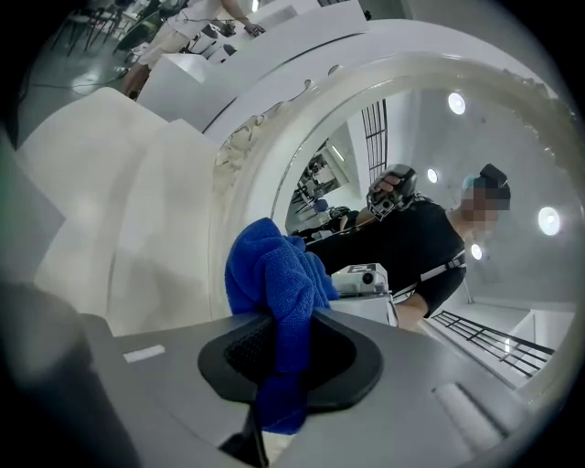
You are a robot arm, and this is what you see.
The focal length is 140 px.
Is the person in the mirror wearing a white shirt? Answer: No, the shirt is black.
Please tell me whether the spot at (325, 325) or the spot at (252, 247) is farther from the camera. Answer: spot at (252, 247)
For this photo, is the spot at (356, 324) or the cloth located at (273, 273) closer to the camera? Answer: spot at (356, 324)
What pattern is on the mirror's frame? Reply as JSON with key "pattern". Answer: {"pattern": "raised ornamental relief"}
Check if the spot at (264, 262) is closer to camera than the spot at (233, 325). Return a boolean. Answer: false
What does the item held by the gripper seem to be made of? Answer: It seems to be made of soft, fluffy towel fabric.
